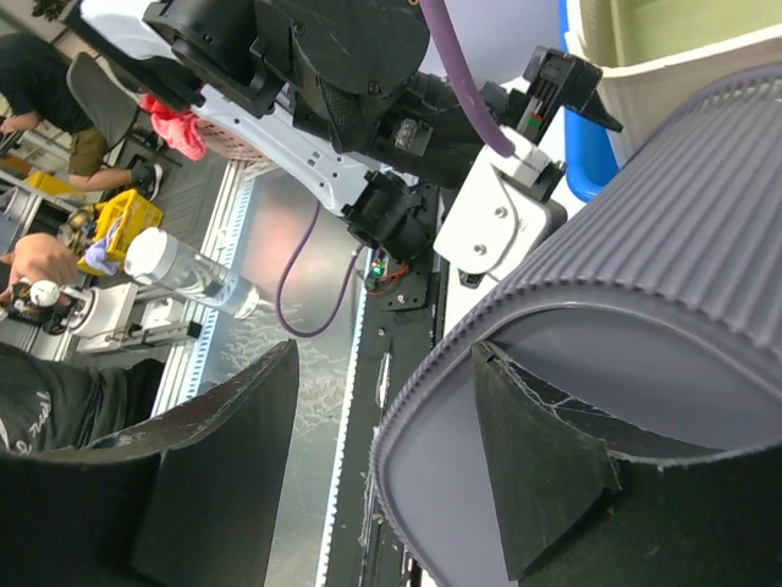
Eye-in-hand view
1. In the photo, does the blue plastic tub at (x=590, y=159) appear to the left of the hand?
No.
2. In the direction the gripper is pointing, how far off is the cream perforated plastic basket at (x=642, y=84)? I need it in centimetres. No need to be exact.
23 cm more.
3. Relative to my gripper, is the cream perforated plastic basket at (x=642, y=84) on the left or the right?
I'd say right.
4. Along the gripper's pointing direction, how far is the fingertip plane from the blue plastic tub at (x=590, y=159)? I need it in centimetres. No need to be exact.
Around 29 cm forward.
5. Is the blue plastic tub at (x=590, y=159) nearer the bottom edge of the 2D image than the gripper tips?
No.
